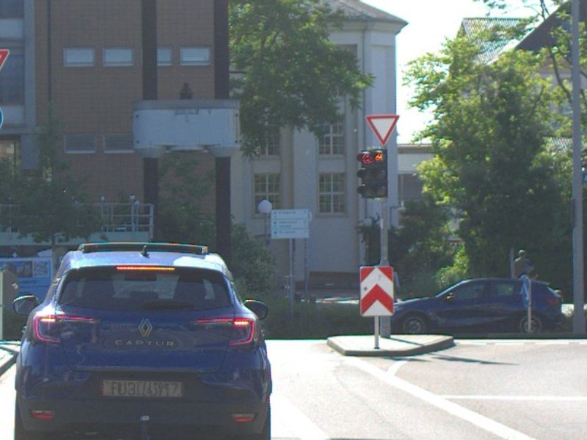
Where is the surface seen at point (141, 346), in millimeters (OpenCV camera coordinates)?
(-1010, 835, 16599)

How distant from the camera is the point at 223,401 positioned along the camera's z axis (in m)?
16.5

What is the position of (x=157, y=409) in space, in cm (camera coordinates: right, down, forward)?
(-90, 125, 1656)

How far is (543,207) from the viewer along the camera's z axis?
6386 centimetres

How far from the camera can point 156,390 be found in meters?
16.7

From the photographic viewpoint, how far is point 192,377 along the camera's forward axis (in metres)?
16.6

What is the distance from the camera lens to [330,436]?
2111cm

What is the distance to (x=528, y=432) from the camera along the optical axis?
22.3 m

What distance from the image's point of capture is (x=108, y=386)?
16602mm

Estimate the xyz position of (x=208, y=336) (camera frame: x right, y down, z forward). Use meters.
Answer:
(-0.57, 0.77, 16.65)

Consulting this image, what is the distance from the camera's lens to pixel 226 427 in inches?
652

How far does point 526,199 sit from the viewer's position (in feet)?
210
